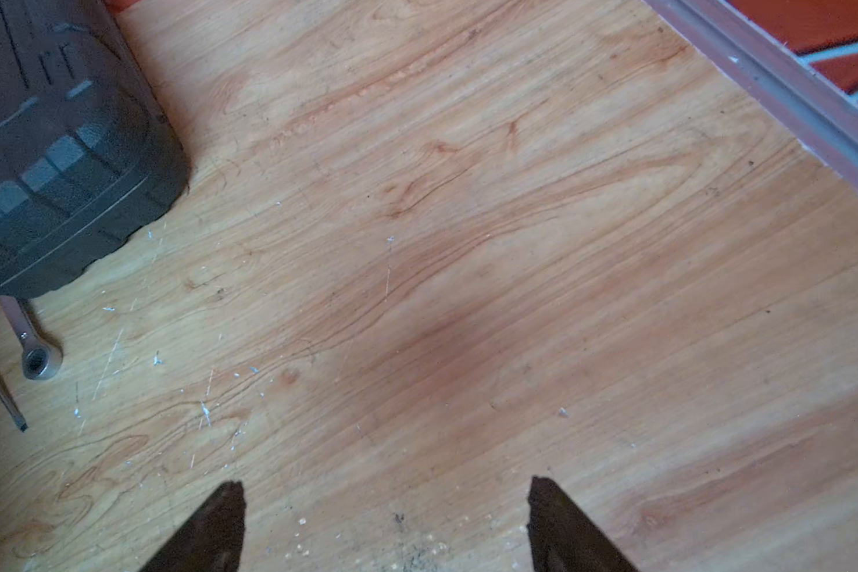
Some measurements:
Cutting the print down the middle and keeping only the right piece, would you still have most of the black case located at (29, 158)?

No

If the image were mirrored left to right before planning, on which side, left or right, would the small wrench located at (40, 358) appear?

Right

